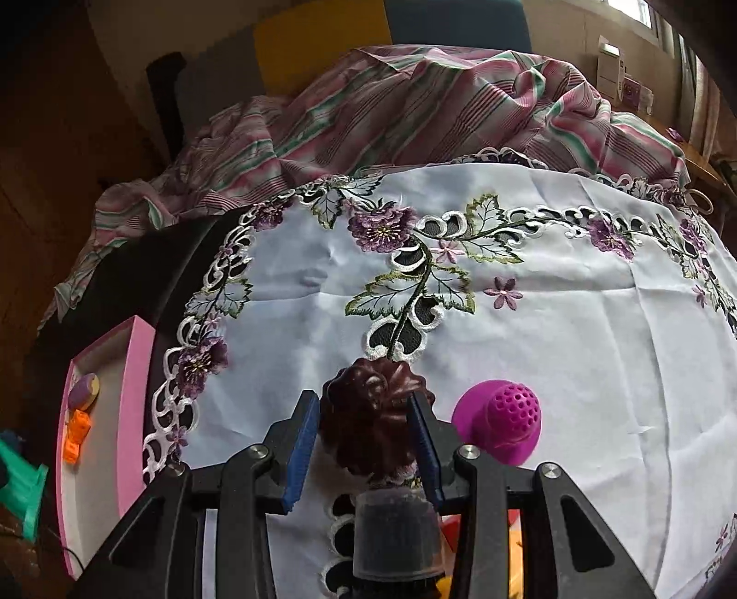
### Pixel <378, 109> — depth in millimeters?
368 mm

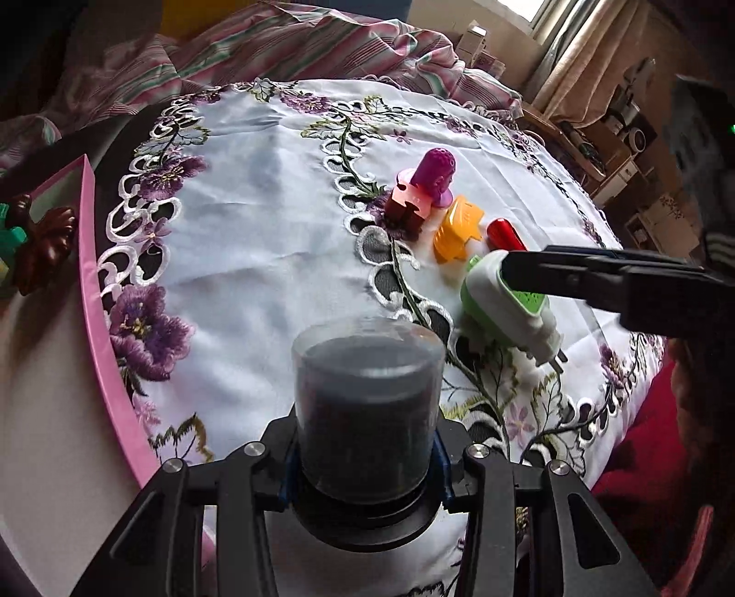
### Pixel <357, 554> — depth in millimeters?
98 mm

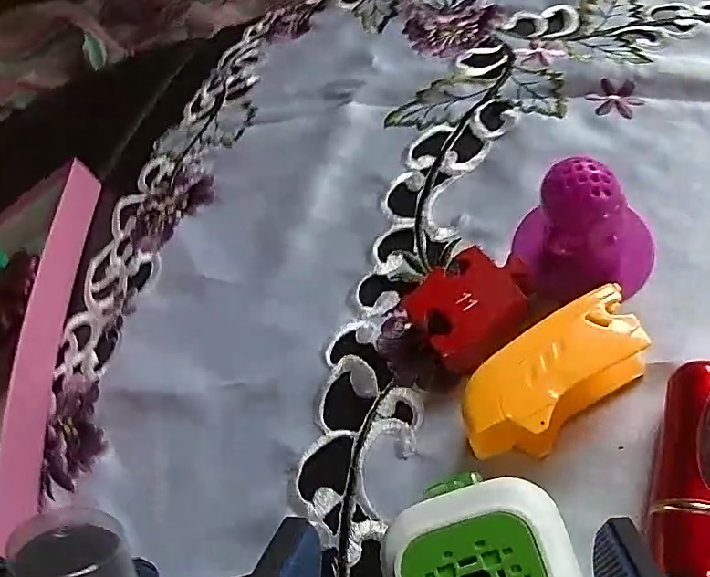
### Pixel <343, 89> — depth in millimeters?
320 mm

